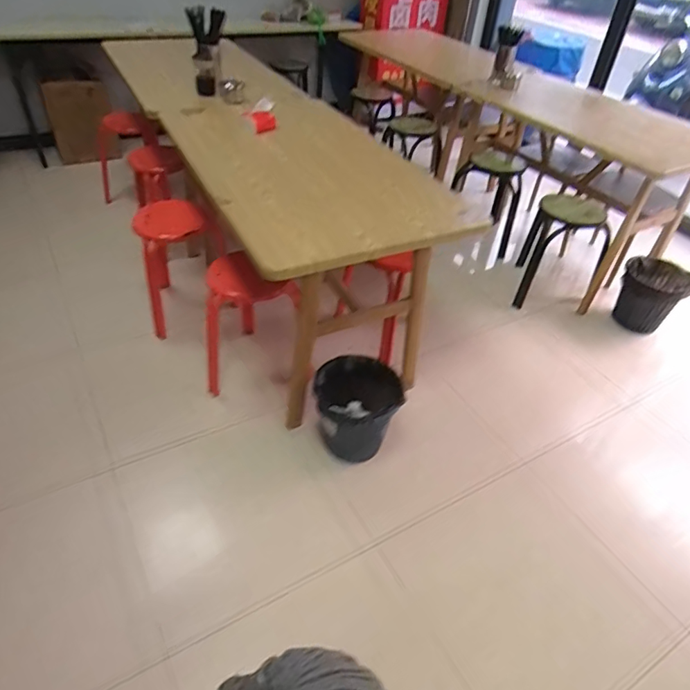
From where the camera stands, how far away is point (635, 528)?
1.44 metres

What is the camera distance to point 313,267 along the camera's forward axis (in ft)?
3.81

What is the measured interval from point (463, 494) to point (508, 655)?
413 millimetres

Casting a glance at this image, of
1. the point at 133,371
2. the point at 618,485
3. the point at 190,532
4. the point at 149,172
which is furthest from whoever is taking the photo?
the point at 149,172

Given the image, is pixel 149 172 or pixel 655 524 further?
pixel 149 172

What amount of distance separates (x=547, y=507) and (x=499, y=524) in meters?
0.16

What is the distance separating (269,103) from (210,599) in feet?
5.14

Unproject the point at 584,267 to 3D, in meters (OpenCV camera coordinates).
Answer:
(1.228, -0.396, 2.572)

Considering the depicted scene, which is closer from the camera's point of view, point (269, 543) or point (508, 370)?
point (269, 543)

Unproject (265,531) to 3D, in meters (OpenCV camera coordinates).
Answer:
(-0.223, 0.524, 1.412)

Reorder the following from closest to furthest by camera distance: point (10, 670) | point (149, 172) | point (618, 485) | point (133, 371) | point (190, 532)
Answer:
point (10, 670), point (190, 532), point (618, 485), point (133, 371), point (149, 172)

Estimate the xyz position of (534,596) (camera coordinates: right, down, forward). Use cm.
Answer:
(49.2, 65.4, 130.2)

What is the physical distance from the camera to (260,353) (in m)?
1.82

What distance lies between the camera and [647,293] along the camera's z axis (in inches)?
77.21

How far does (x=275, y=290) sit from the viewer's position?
5.001ft

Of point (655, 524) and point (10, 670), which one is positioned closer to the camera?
point (10, 670)

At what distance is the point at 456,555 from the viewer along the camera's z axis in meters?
1.36

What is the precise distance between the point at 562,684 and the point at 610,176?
206.1cm

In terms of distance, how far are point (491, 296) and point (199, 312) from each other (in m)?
1.49

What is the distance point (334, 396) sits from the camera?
1575mm

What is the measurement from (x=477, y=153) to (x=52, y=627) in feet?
8.29

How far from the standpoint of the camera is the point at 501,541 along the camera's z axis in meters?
1.39

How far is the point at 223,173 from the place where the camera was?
142.0 centimetres
